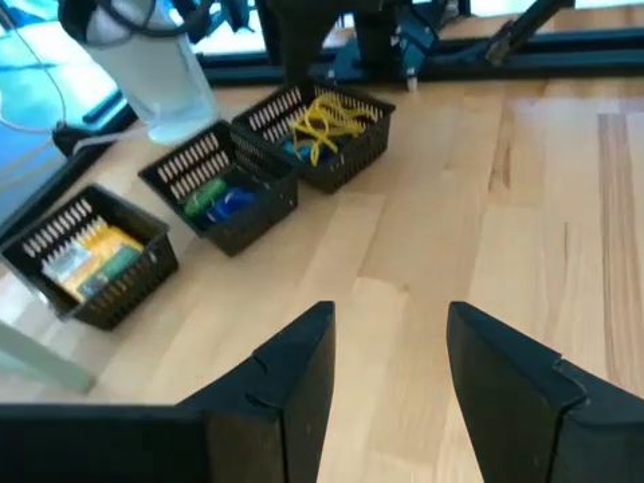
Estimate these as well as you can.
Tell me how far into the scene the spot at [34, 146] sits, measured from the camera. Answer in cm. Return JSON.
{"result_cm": 275.3}
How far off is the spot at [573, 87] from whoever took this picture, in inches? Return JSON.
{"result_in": 18.3}
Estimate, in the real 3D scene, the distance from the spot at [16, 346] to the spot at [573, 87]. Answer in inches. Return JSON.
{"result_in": 22.5}
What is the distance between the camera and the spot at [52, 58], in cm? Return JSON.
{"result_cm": 357.9}
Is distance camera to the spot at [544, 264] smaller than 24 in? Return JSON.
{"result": true}
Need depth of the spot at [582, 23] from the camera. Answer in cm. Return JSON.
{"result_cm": 54.6}
